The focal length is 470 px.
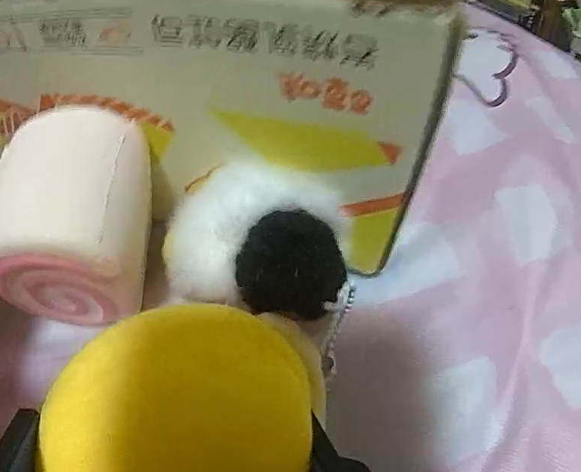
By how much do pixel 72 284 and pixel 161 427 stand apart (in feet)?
0.181

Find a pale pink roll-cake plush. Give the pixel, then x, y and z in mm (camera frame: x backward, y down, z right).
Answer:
(68, 220), at (-114, -5, -58)

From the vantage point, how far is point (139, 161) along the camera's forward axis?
133mm

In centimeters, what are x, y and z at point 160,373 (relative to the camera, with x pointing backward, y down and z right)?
(-9.7, 3.0, -2.8)

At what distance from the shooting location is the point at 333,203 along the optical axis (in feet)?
0.488

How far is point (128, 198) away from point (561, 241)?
19.5cm

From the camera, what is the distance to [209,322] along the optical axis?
0.359ft

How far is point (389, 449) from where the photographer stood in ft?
0.479

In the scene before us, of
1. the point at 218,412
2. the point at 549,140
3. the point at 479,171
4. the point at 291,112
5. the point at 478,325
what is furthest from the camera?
the point at 549,140

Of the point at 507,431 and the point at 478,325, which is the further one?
the point at 478,325

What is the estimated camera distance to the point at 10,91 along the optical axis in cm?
13.9

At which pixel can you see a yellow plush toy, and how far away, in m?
(174, 462), 0.087 m

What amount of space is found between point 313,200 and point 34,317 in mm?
120

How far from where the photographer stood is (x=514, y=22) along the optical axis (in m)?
0.855

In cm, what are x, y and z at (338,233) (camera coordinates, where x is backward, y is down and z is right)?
(-15.0, -0.1, 1.5)

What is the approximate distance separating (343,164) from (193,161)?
51 mm

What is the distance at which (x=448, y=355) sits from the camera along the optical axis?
0.548ft

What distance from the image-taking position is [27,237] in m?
0.111

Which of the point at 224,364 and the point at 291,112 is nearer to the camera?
the point at 224,364
